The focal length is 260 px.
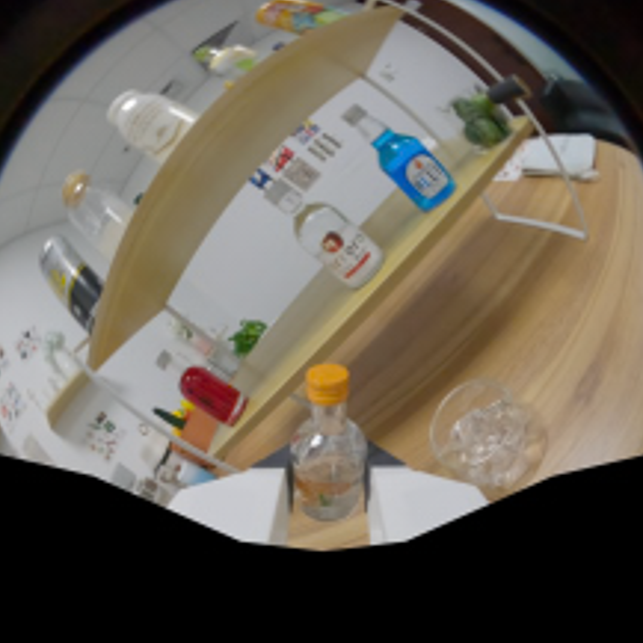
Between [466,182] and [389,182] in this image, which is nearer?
[466,182]

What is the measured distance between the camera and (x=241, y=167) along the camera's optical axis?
24.0 centimetres

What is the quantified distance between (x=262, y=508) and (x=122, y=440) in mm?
1059

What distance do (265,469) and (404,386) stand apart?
25.6 cm

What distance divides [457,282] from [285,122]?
32.1 centimetres

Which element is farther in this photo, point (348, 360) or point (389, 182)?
point (389, 182)

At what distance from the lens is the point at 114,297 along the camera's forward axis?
0.17m

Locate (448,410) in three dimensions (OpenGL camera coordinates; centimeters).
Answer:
(9.1, -6.4, -16.2)

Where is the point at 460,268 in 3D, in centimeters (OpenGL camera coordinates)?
(21.9, 8.3, -35.9)

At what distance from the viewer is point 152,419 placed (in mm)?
883

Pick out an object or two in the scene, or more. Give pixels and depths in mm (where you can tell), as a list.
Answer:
- red bottle (214, 392): 222 mm
- red label (342, 247): 171 mm
- wooden shelf (241, 131): 167 mm
- wire rack (552, 146)
- green plant (250, 339)
- blue bottle (413, 167): 149 mm

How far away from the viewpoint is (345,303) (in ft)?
0.64

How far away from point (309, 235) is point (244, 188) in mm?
1924

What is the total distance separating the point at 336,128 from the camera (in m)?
1.57

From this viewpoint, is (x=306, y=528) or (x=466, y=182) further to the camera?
(x=306, y=528)

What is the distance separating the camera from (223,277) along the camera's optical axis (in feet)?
6.54

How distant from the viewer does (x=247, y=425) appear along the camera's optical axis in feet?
0.69

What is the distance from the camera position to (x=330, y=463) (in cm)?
9.3
